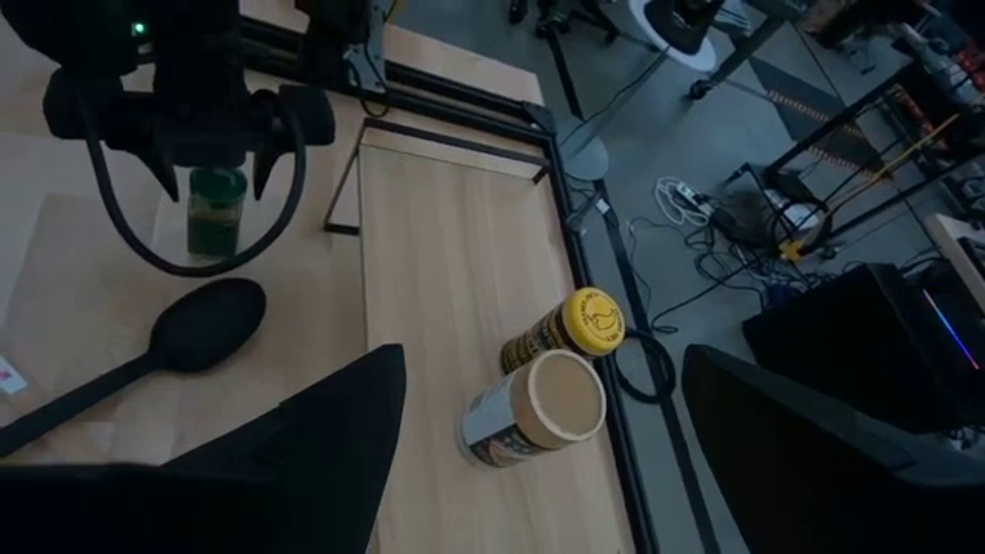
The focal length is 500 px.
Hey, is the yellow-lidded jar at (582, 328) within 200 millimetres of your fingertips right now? no
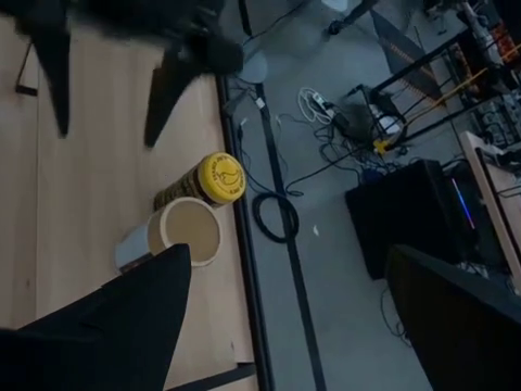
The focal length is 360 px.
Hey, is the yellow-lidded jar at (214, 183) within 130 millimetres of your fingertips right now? no
